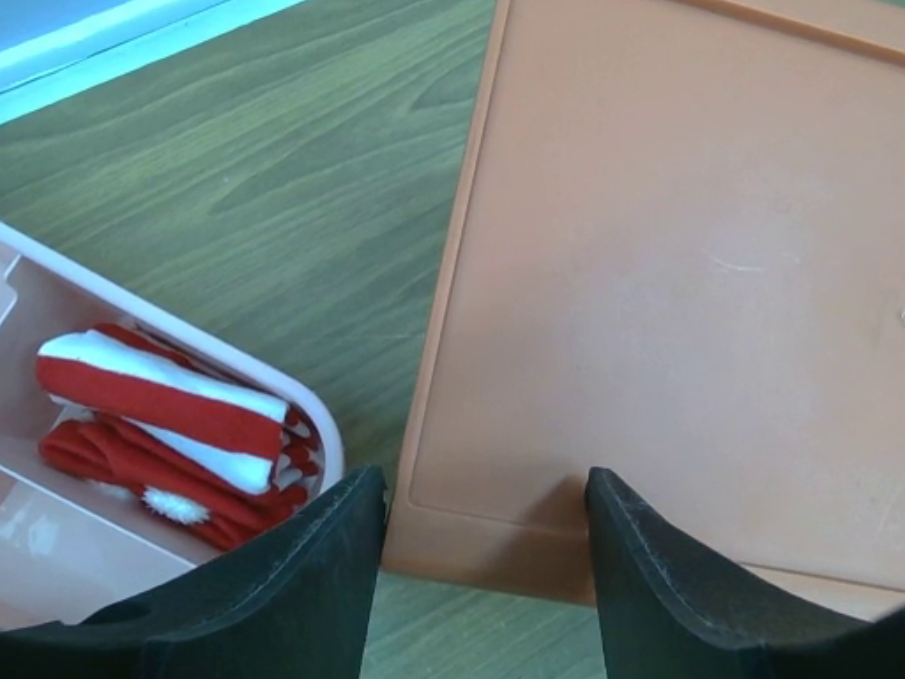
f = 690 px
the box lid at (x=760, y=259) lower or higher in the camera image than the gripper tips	higher
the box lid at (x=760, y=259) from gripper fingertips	85 mm
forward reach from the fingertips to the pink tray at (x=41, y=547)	44 mm
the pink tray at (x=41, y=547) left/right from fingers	177 mm to the left
